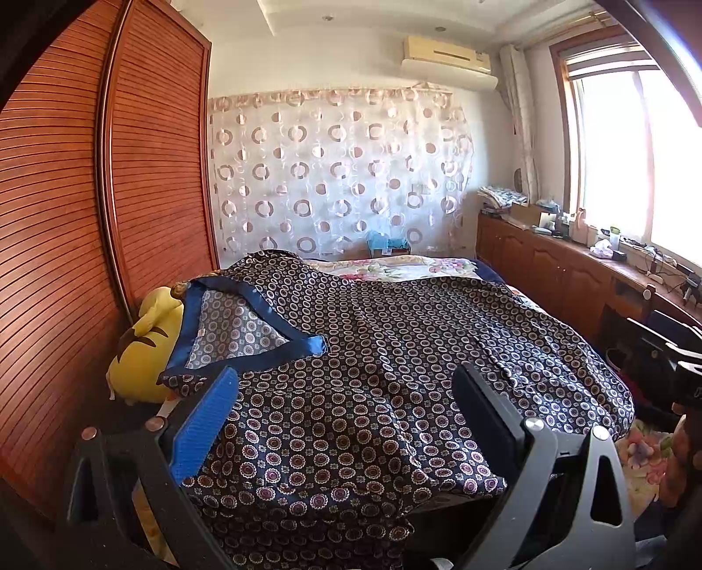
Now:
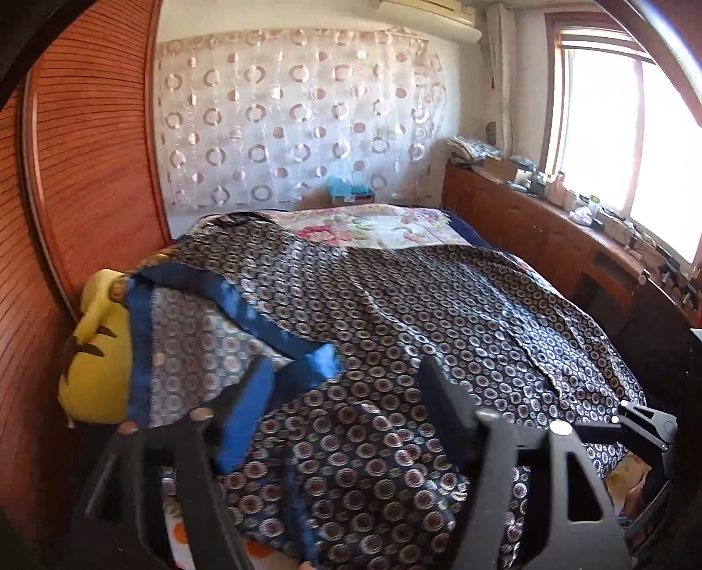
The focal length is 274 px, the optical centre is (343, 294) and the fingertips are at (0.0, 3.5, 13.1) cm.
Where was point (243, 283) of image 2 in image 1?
[267, 293]
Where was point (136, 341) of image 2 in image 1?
[185, 322]
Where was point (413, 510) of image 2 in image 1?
[355, 443]
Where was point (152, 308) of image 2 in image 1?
[203, 302]
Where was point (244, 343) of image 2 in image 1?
[260, 326]
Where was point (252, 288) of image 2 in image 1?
[273, 297]
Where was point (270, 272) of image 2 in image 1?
[289, 290]
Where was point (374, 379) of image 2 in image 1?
[345, 358]
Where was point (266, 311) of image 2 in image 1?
[280, 312]
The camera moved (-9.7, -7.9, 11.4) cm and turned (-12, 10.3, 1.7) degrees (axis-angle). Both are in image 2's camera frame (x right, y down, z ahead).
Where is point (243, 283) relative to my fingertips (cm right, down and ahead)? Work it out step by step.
Same point in image 1: (267, 293)
Lens distortion: small
With the camera's turn undone = (267, 293) rotated by (12, -10.3, -1.7) degrees = (207, 236)
Parallax in y = 236 - 283 = -47 px
Pixels from centre = 236 - 294 = -58 px
Depth = (focal length · move down - pixels from centre · move ahead) / parallax = (274 · (-7.9) - (-58) · 11.4) / (-47) = (-2164.6 - (-661.2)) / (-47) = -1503.4 / (-47) = 32.0 cm
Right of the camera ≈ -12.3 cm
Down from the camera ≈ -1.3 cm
From the fingertips = (right, down, depth) - fingertips = (-12.3, -1.3, 32.0) - (0.0, 3.5, 13.1) = (-12.3, -4.8, 18.9) cm
Would the fingertips close on that exact spot? no
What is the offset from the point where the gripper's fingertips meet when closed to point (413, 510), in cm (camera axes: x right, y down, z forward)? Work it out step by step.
Same point in image 1: (355, 443)
Lens distortion: too large to triangulate
Depth by eye ≈ 15.8 cm
Right of the camera ≈ 5.4 cm
Down from the camera ≈ 16.7 cm
From the fingertips = (right, down, depth) - fingertips = (5.4, 16.7, 15.8) - (0.0, 3.5, 13.1) = (5.4, 13.2, 2.7) cm
Would the fingertips close on that exact spot? no
